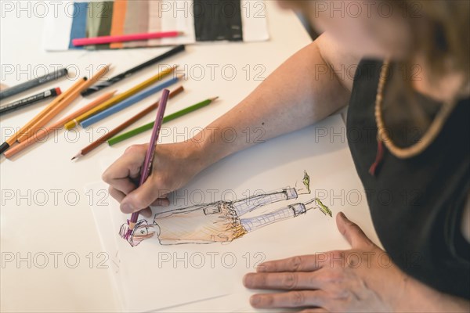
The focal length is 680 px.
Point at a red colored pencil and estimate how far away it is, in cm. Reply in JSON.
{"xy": [124, 37], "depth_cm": 89.6}
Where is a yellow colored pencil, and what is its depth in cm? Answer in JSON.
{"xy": [119, 98], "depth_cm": 84.2}
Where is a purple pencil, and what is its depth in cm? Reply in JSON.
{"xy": [150, 153], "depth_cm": 74.5}
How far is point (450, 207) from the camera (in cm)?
64.4
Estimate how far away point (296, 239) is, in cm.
74.5
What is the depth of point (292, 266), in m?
0.723
